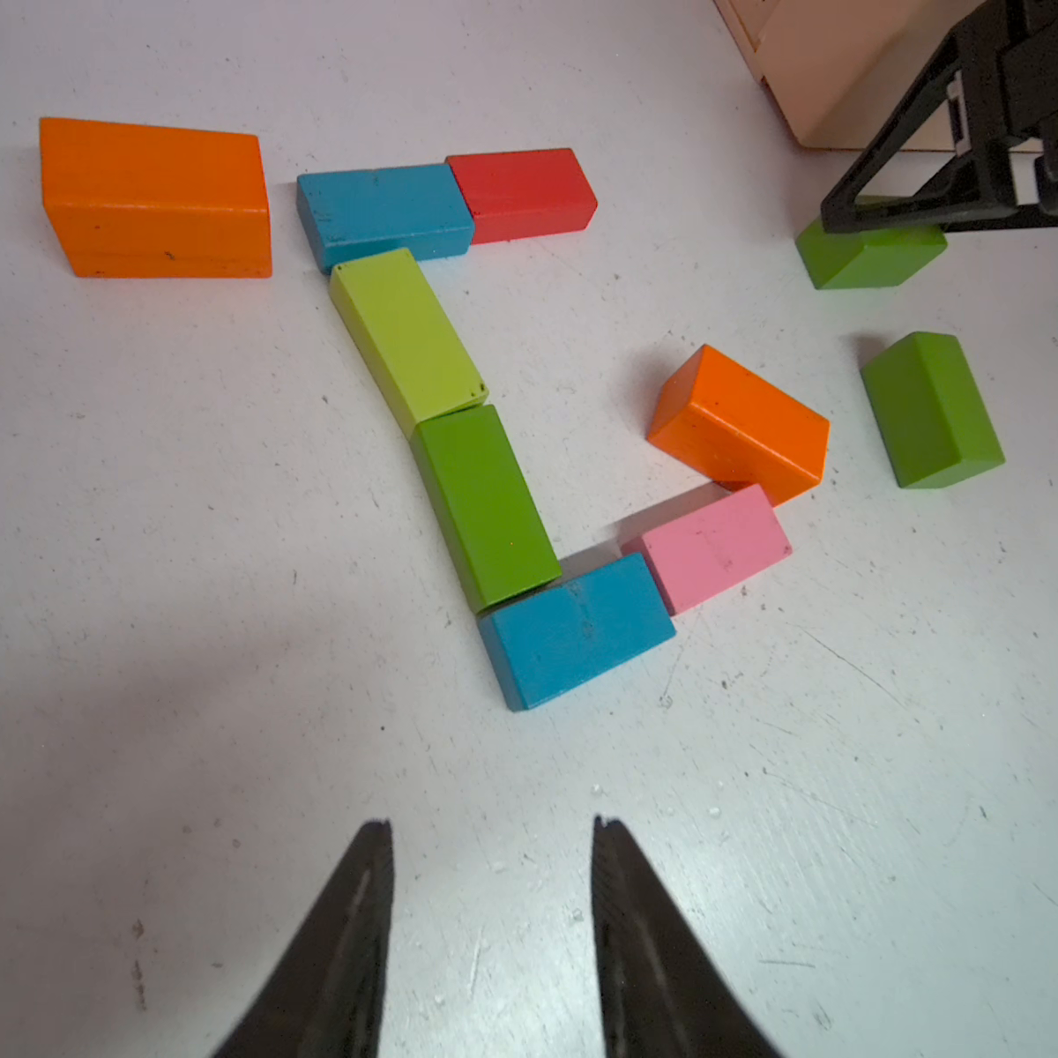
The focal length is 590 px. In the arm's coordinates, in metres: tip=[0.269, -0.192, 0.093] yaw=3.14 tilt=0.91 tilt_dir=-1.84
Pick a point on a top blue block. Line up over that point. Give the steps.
Top blue block: at (370, 211)
Where the gripper would land: (397, 823)
Error right in the image: about -0.023 m
Error up in the image: about 0.187 m
Image right, in the arm's axes = (cos(yaw), sin(yaw)) = (cos(3.14), sin(3.14)) = (-1.000, 0.002)
Image up, in the arm's axes = (-sin(yaw), cos(yaw)) = (-0.002, -1.000)
Move = error right * image right + error up * image up = -0.023 * (-1.000, 0.002) + 0.187 * (-0.002, -1.000) = (0.023, -0.187) m
New position = tip + move = (0.269, -0.192) + (0.023, -0.187) = (0.292, -0.379) m
Length of the move = sqrt(0.023^2 + (-0.187)^2) = 0.188 m
Lined up already (within 0.02 m)? 0.188 >= 0.02, so no
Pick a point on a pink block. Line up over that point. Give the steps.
Pink block: at (711, 548)
Where the gripper would land: (397, 823)
Error right in the image: about 0.105 m
Error up in the image: about 0.081 m
Image right, in the arm's axes = (cos(yaw), sin(yaw)) = (cos(3.14), sin(3.14)) = (-1.000, 0.002)
Image up, in the arm's axes = (-sin(yaw), cos(yaw)) = (-0.002, -1.000)
Move = error right * image right + error up * image up = 0.105 * (-1.000, 0.002) + 0.081 * (-0.002, -1.000) = (-0.105, -0.081) m
New position = tip + move = (0.269, -0.192) + (-0.105, -0.081) = (0.164, -0.273) m
Length of the move = sqrt((-0.105)^2 + (-0.081)^2) = 0.133 m
Lined up already (within 0.02 m)? 0.133 >= 0.02, so no
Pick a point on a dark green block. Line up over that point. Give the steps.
Dark green block: at (922, 391)
Where the gripper would land: (397, 823)
Error right in the image: about 0.219 m
Error up in the image: about 0.158 m
Image right, in the arm's axes = (cos(yaw), sin(yaw)) = (cos(3.14), sin(3.14)) = (-1.000, 0.002)
Image up, in the arm's axes = (-sin(yaw), cos(yaw)) = (-0.002, -1.000)
Move = error right * image right + error up * image up = 0.219 * (-1.000, 0.002) + 0.158 * (-0.002, -1.000) = (-0.219, -0.158) m
New position = tip + move = (0.269, -0.192) + (-0.219, -0.158) = (0.050, -0.350) m
Length of the move = sqrt((-0.219)^2 + (-0.158)^2) = 0.270 m
Lined up already (within 0.02 m)? 0.270 >= 0.02, so no
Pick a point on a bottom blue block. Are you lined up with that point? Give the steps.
Bottom blue block: at (576, 629)
Where the gripper would land: (397, 823)
Error right in the image: about 0.051 m
Error up in the image: about 0.051 m
Image right, in the arm's axes = (cos(yaw), sin(yaw)) = (cos(3.14), sin(3.14)) = (-1.000, 0.002)
Image up, in the arm's axes = (-sin(yaw), cos(yaw)) = (-0.002, -1.000)
Move = error right * image right + error up * image up = 0.051 * (-1.000, 0.002) + 0.051 * (-0.002, -1.000) = (-0.051, -0.051) m
New position = tip + move = (0.269, -0.192) + (-0.051, -0.051) = (0.218, -0.243) m
Length of the move = sqrt((-0.051)^2 + (-0.051)^2) = 0.072 m
Lined up (within 0.02 m)? 0.072 >= 0.02, so no
